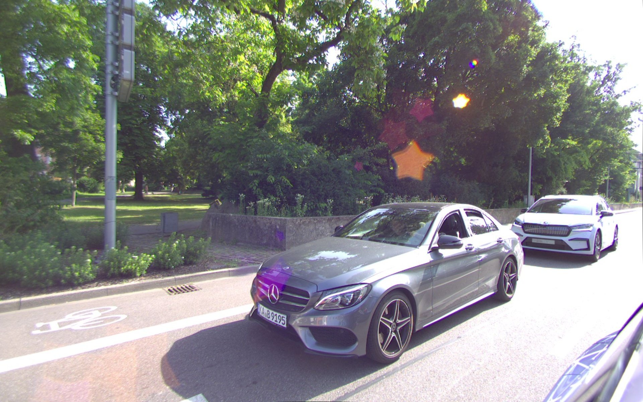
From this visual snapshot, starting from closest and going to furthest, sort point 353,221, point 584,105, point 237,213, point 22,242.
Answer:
point 353,221, point 22,242, point 237,213, point 584,105

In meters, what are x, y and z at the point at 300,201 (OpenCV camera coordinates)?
(-0.52, 0.14, 10.23)

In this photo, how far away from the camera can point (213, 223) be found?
9.23 m

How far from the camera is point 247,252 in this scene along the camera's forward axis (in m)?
7.85

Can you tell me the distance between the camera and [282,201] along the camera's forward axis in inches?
402

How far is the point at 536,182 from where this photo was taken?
22628mm

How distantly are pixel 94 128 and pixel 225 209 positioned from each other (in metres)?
18.6

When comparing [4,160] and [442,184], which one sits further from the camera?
[442,184]

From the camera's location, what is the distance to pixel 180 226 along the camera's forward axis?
12507mm

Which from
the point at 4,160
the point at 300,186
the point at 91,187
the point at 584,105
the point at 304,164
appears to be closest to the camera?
the point at 4,160

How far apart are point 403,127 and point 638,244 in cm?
864

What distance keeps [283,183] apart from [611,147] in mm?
41820

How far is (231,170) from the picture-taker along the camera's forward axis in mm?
10673

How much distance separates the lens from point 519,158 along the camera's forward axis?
922 inches

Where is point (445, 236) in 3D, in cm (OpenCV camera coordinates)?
(170, 49, 440)

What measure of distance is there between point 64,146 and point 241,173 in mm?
17667

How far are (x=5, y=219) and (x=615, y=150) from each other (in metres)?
49.5

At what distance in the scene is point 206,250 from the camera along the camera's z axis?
7.72 metres

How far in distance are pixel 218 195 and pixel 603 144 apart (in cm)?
3690

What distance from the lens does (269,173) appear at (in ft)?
31.9

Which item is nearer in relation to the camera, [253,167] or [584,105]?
[253,167]

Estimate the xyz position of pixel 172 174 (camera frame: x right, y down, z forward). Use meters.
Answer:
(-15.78, -2.42, 36.32)

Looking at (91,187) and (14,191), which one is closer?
(14,191)
